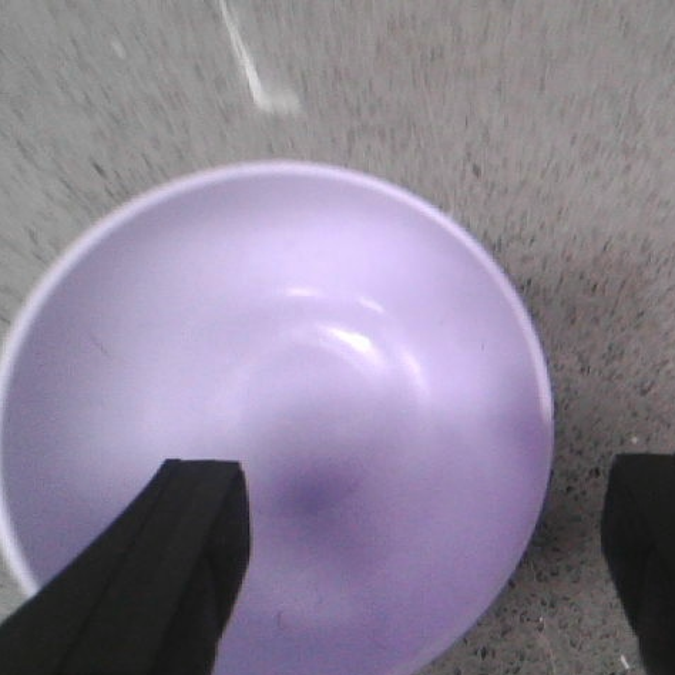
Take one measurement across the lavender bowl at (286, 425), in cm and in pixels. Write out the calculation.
True span ≈ 12.7 cm
Edges: (29, 301), (526, 542)
Span in pixels = √((526 - 29)² + (542 - 301)²) = 552 px
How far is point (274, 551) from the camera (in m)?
0.19
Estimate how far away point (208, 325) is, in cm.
19.8
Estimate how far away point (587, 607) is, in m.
0.22
